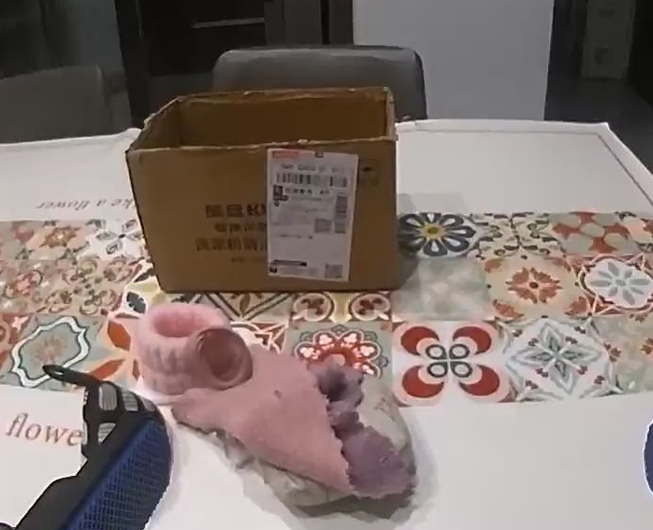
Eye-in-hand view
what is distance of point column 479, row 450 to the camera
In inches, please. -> Estimated at 14.9 in.
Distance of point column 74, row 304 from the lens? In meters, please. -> Depth: 0.552 m.
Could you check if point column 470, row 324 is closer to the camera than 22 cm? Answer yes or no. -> No
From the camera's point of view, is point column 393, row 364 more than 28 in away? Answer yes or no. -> No
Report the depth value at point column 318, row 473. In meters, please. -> Its depth is about 0.320 m.
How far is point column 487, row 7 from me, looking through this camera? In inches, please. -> Its depth is about 58.9 in.
